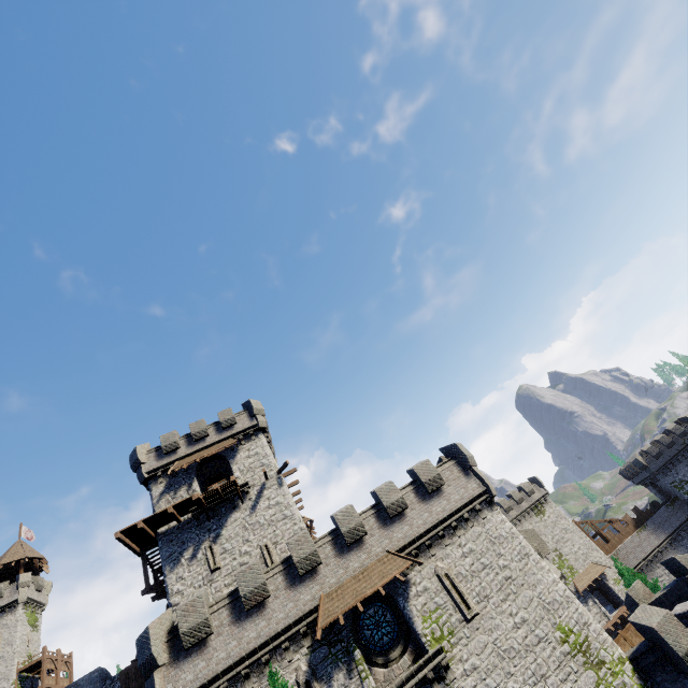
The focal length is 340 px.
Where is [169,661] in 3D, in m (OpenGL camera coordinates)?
(-8.24, -14.99, -16.23)

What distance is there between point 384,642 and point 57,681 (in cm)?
5440

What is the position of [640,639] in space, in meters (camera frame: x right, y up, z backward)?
(16.94, -16.87, -19.67)

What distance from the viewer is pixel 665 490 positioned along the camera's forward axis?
54.5 metres

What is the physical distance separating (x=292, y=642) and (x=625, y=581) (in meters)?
34.0

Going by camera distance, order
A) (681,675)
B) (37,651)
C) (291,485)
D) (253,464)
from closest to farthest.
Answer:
(681,675) < (253,464) < (291,485) < (37,651)

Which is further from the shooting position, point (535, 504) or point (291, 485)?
point (535, 504)

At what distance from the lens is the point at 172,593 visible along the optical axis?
23.0 m

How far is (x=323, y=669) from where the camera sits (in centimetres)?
1636

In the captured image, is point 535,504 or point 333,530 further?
point 535,504

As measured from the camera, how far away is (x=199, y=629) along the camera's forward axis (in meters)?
16.8

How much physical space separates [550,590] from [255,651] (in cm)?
1570

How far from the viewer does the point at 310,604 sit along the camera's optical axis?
17.8 metres

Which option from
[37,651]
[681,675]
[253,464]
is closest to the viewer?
[681,675]

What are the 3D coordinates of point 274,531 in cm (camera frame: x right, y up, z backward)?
(-520, -1406, -2578)

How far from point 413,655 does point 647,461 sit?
191 ft

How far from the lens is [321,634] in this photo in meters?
17.3

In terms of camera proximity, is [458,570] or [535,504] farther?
[535,504]

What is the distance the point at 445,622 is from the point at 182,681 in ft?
42.0

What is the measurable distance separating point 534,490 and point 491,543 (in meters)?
42.1

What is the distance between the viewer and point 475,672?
16.3 meters

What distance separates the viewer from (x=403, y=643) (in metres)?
17.4

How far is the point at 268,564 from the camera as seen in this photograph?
24031 mm
